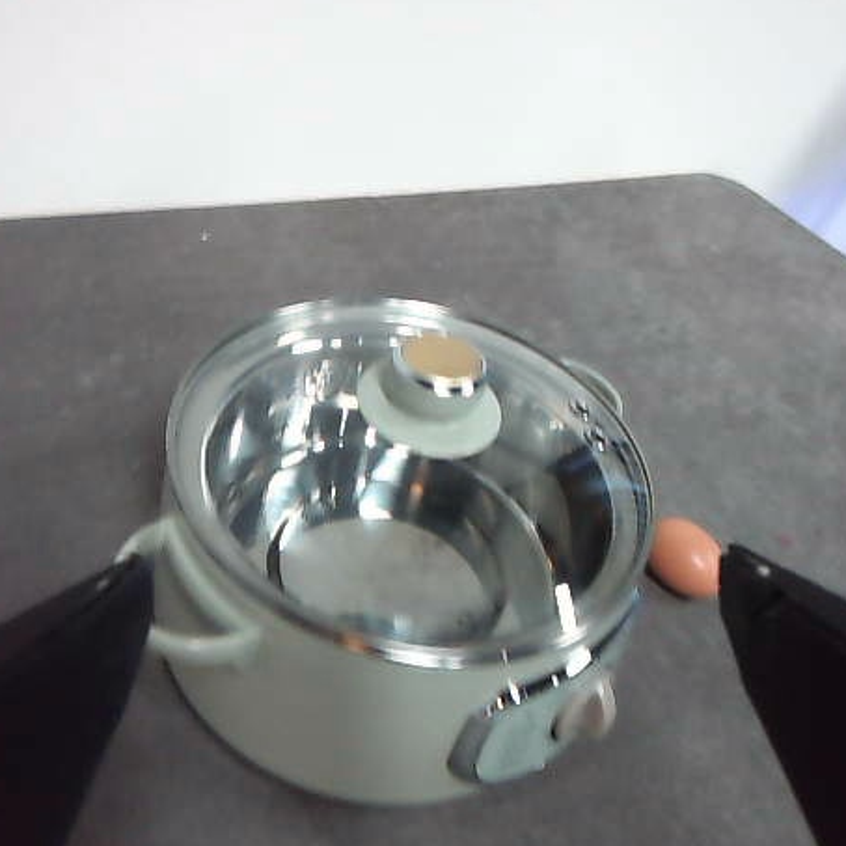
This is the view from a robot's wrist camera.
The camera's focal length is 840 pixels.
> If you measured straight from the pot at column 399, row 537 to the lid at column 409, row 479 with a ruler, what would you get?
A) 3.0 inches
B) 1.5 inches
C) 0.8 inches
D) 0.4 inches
B) 1.5 inches
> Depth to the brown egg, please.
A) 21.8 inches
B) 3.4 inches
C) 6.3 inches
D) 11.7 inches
A) 21.8 inches
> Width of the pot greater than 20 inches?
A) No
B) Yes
A) No
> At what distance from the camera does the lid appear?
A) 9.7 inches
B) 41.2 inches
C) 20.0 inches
C) 20.0 inches
